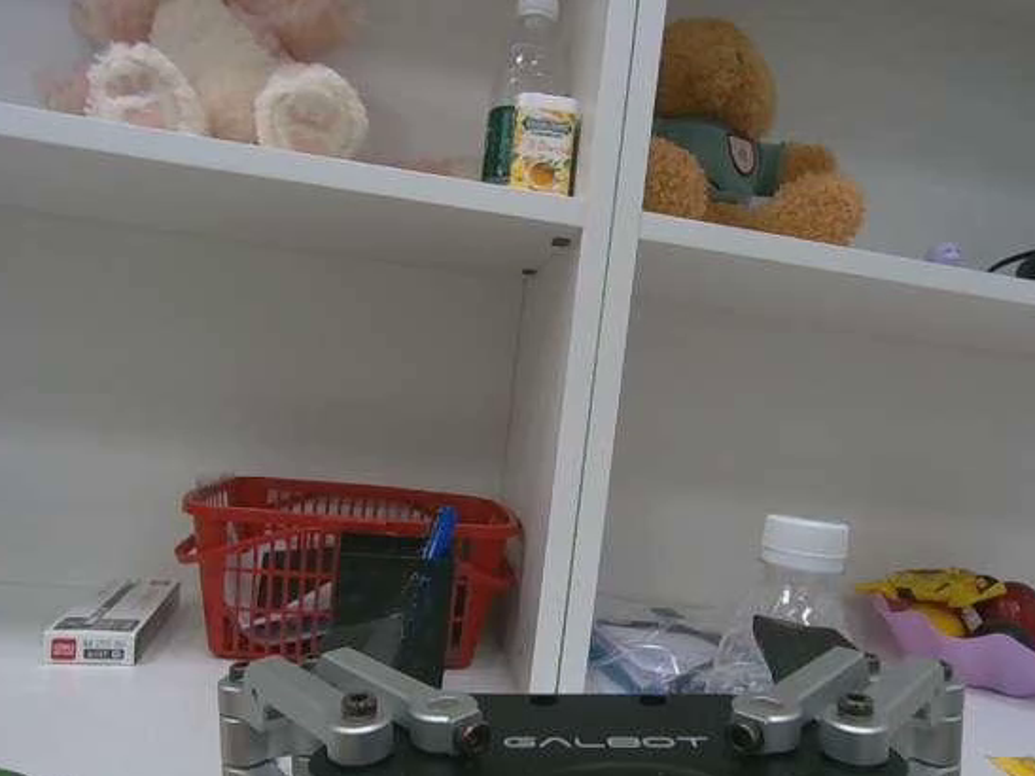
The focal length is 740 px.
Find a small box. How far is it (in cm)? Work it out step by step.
Location: (112, 621)
Edge pixels: (53, 622), (165, 622)
Apparent size = 165 − 53 = 112 px
Physical size ≈ 7.7 cm
Depth = focal length × physical size / apparent size = 740 × 7.7 / 112 = 50.9 cm
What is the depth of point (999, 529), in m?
0.831
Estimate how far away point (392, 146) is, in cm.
67.6
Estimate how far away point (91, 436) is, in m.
0.649
